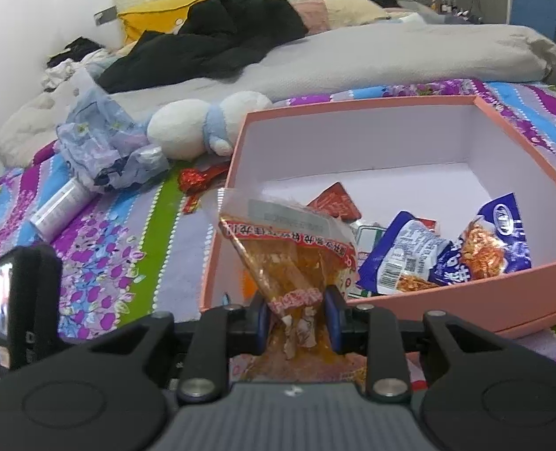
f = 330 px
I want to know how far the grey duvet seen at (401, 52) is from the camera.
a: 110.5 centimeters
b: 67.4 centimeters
b
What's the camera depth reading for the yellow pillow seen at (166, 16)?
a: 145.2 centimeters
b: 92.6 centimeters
a
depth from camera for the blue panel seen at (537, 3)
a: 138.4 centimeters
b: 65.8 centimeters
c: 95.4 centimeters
c
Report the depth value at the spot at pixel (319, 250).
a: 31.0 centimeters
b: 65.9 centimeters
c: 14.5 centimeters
c
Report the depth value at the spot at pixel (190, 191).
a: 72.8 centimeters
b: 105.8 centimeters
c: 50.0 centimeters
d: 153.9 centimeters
c
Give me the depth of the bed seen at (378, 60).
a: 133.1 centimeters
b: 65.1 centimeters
b
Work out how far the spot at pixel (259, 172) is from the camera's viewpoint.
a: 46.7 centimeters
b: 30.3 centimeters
a
